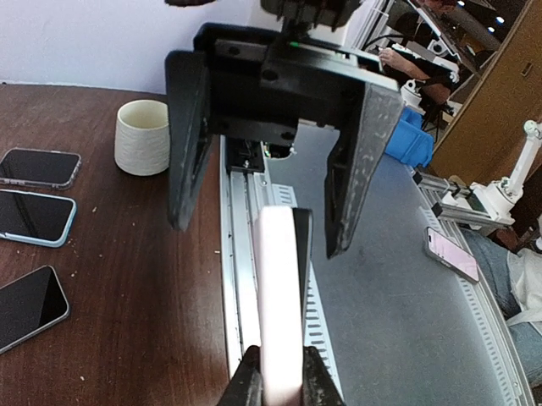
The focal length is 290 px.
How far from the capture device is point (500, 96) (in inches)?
82.41

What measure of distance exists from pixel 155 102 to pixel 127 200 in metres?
0.16

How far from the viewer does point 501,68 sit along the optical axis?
79.27 inches

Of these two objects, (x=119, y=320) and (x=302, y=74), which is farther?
(x=119, y=320)

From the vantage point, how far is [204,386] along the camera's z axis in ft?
0.82

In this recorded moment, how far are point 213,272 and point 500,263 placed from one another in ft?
2.84

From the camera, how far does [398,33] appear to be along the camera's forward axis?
57.5cm

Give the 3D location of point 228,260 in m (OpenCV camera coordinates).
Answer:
(-0.065, 0.063, 0.364)

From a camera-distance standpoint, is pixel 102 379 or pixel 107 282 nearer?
pixel 102 379

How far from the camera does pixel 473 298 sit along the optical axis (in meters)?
0.47

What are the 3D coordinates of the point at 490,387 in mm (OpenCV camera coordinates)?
(371, 308, 337)

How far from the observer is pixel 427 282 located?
0.46m

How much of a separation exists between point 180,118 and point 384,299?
0.39 metres

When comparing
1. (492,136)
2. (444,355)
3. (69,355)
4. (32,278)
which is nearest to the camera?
(69,355)

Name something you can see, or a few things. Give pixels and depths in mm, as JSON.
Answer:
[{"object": "metal rail", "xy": [240, 255], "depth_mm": 375}, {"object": "cased phone", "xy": [279, 312], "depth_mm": 77}]

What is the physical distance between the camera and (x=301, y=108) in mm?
157

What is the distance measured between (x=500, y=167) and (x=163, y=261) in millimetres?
3043

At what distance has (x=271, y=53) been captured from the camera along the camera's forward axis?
0.392 feet
